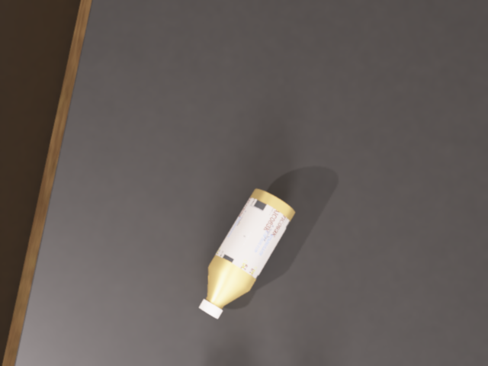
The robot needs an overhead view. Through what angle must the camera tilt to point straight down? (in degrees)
10 deg
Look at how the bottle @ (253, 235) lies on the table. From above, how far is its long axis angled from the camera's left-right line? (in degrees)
59 deg
